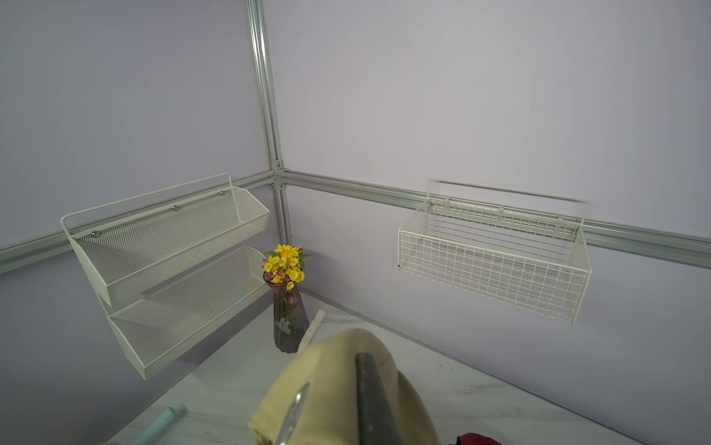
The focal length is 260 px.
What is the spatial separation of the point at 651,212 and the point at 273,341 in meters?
0.83

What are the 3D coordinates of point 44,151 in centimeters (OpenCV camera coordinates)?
(-51.0, -10.8, 41.9)

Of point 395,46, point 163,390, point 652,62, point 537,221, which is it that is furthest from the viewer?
point 163,390

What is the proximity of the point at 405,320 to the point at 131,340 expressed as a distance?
649mm

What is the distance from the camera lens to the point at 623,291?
1.506 ft

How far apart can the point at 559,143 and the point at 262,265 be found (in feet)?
2.32

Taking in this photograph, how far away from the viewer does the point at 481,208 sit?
0.52 m

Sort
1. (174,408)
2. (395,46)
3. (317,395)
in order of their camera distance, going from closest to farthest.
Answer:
1. (317,395)
2. (395,46)
3. (174,408)

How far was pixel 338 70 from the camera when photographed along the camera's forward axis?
600 millimetres

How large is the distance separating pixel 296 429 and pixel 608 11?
0.56 meters

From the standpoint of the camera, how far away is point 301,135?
73.0 centimetres

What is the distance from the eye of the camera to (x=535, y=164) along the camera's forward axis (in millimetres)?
457

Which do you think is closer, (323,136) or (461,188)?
(461,188)

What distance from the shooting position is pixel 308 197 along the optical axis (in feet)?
2.62

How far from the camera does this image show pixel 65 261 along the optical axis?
46.1 cm

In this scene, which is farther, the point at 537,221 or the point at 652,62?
the point at 537,221

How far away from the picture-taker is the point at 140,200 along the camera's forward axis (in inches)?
21.27

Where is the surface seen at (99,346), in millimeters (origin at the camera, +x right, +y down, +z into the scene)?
(-521, 235, 527)

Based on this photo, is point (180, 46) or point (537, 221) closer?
point (537, 221)

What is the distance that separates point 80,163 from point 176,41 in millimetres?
294

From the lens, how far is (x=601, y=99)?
38.7cm

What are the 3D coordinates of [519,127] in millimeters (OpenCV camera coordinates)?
(280, -153, 452)

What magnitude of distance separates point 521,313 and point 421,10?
597 mm
